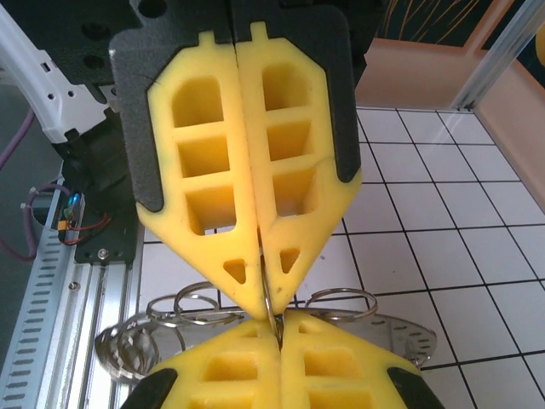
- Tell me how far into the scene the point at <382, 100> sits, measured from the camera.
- 29.9 in
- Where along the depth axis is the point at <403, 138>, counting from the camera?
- 26.6 in
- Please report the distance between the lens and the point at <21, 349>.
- 14.3 in
